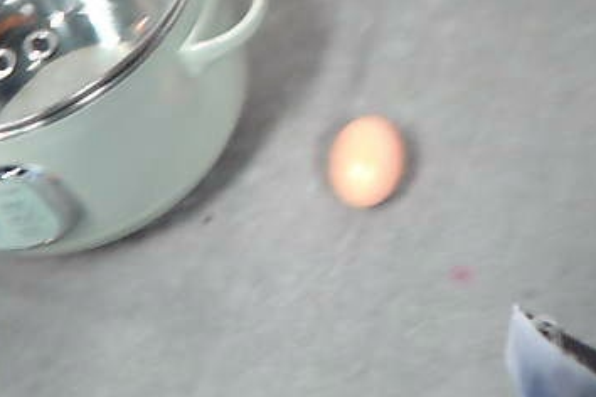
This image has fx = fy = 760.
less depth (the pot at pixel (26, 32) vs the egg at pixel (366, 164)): egg
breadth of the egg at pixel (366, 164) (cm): 4
